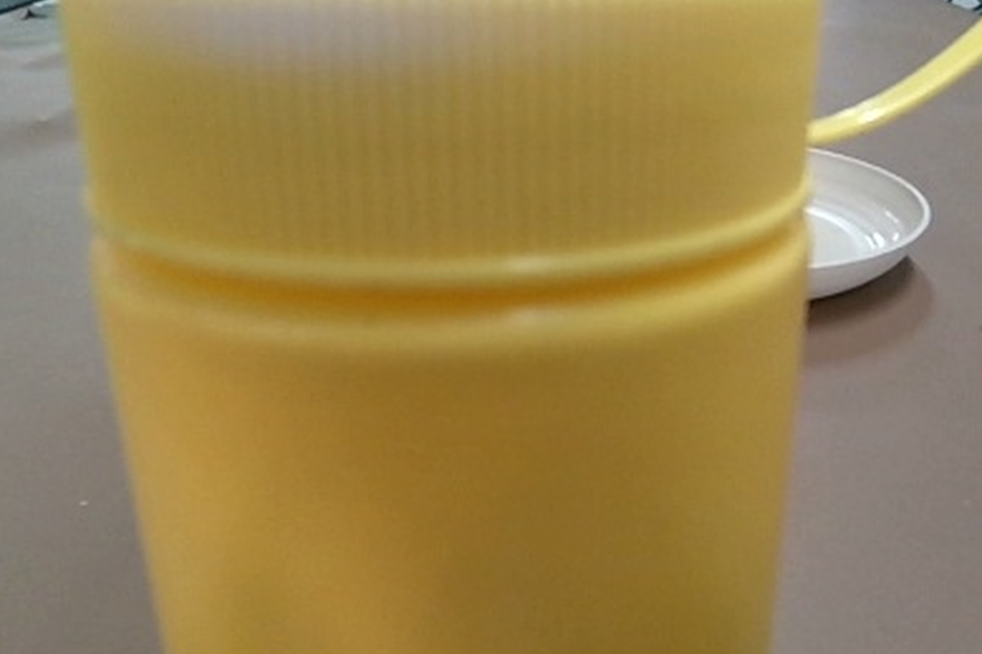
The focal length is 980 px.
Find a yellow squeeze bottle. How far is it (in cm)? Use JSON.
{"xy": [448, 140], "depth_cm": 6.7}
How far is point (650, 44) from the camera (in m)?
0.07
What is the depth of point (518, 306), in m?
0.07
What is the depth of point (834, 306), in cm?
40.4
